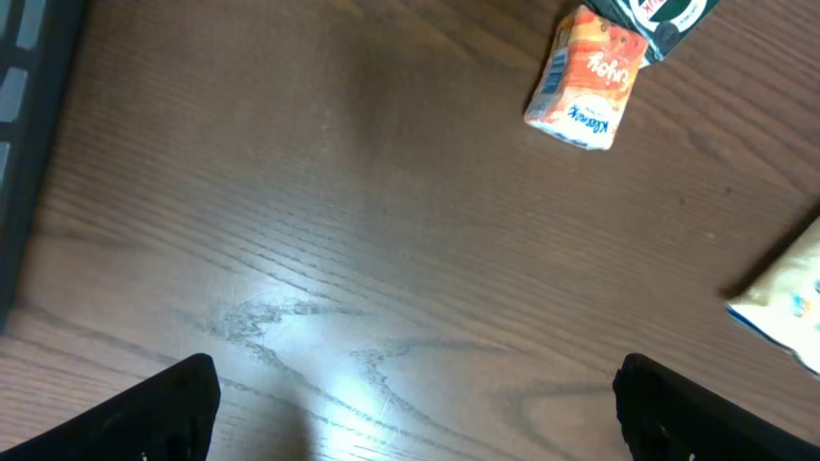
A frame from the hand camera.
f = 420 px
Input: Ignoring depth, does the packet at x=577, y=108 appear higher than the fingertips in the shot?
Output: Yes.
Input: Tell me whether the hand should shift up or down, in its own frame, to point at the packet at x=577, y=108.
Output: Up.
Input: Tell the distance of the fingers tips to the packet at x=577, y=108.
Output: 215mm.
